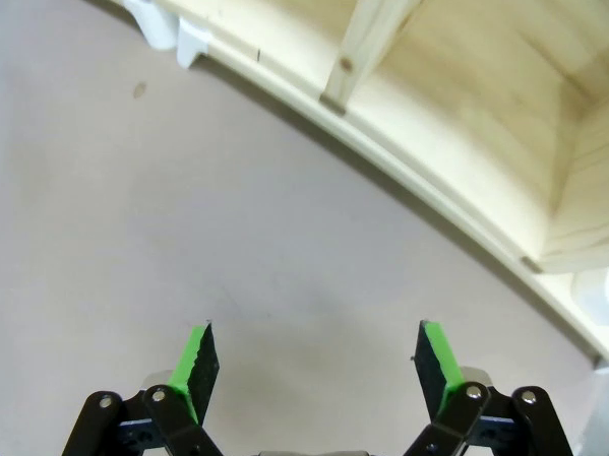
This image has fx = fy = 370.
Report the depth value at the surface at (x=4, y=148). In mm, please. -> The camera is 257 mm from the surface at (x=4, y=148).
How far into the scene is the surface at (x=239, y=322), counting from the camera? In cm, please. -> It's 26.5 cm away.
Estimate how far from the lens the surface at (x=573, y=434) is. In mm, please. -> Depth: 287 mm.
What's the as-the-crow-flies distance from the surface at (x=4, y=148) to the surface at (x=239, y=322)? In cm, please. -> It's about 27.4 cm.
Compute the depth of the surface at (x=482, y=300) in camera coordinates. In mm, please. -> Roughly 297 mm from the viewpoint.
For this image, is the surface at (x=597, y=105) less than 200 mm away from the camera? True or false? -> False
